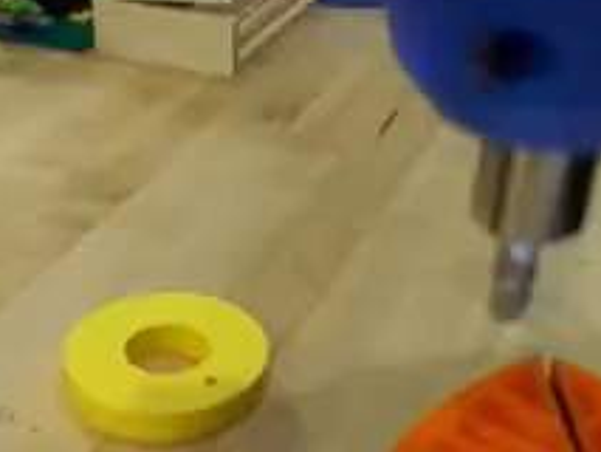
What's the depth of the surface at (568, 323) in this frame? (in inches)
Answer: 19.8 inches
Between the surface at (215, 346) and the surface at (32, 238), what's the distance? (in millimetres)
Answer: 158 millimetres
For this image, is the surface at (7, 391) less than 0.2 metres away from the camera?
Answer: no
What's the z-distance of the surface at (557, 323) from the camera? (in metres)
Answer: 0.503 metres
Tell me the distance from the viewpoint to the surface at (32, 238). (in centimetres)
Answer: 55.9 centimetres
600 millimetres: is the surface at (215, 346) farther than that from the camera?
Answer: no
